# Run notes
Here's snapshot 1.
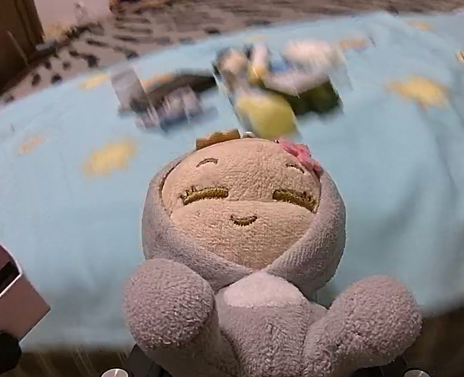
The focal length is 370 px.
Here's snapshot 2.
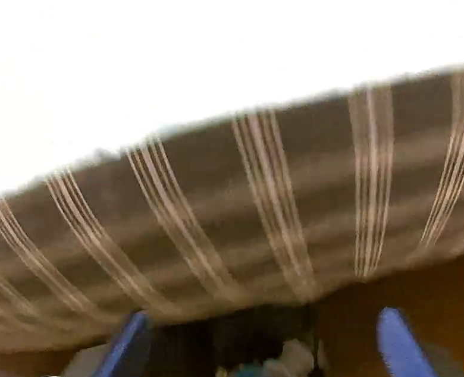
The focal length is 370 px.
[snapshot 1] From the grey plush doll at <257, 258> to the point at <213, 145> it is 1.8 inches.
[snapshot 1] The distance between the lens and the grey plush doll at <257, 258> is 4.2 inches.
